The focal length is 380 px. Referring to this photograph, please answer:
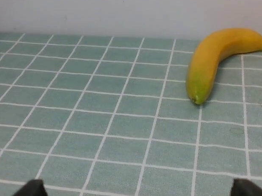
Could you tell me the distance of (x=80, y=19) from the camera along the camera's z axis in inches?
21.87

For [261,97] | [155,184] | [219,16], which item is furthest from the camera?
[219,16]

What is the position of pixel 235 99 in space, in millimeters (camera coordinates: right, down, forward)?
(114, 2, 422)

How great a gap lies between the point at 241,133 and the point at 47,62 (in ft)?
0.870

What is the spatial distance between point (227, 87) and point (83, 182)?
8.15 inches

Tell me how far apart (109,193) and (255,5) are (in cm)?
32.5

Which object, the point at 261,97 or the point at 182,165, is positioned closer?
the point at 182,165

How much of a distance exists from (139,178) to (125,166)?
20 millimetres

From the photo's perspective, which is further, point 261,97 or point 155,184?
point 261,97

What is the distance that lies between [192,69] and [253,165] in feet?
0.428

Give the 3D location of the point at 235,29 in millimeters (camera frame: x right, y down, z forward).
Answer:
(133, -86, 492)

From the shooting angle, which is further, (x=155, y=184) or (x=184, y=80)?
(x=184, y=80)

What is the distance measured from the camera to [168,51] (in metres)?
0.517

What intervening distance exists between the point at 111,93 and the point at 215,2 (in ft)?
0.631

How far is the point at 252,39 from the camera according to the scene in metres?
0.492

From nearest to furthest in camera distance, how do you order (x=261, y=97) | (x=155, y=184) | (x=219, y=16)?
(x=155, y=184), (x=261, y=97), (x=219, y=16)

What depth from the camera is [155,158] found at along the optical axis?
1.150 ft

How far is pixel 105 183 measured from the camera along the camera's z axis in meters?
0.329

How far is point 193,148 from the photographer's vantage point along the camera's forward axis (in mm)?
360

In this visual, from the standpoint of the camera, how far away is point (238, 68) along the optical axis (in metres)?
0.475

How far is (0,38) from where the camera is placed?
1.860ft

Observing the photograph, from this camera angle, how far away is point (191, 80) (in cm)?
41.5

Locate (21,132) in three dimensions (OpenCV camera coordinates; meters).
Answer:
(-0.111, 0.035, 0.388)
